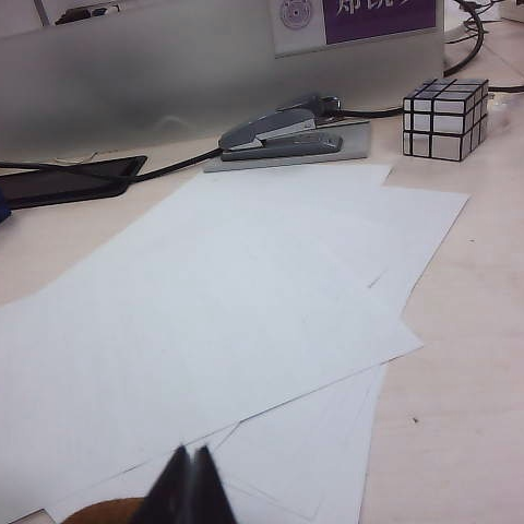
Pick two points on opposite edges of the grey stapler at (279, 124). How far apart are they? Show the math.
True size ~ 5.1 cm
Opposite edges: (278, 107), (282, 156)
Apparent size = sqrt((282 - 278)**2 + (156 - 107)**2) = 49 px
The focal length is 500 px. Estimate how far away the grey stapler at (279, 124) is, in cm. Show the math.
Depth = focal length * true size / apparent size = 500 * 5.1 / 49 = 52.0 cm
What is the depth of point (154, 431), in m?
0.272
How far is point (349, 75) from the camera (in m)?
0.587
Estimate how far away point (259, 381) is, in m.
0.286
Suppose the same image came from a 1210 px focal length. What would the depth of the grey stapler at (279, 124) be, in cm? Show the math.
Depth = focal length * true size / apparent size = 1210 * 5.1 / 49 = 125.9 cm
